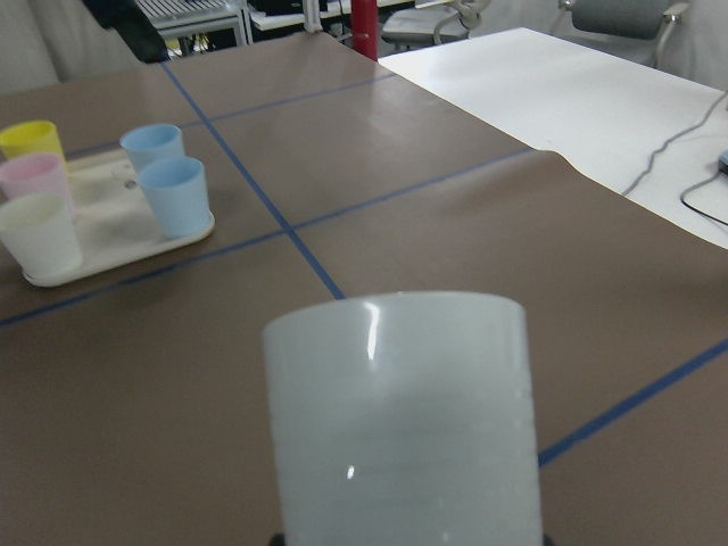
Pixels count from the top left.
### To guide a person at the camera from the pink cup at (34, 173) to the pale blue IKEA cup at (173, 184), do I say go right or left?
right

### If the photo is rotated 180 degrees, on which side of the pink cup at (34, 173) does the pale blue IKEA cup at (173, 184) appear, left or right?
left

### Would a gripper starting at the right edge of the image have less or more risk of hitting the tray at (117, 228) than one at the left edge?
less

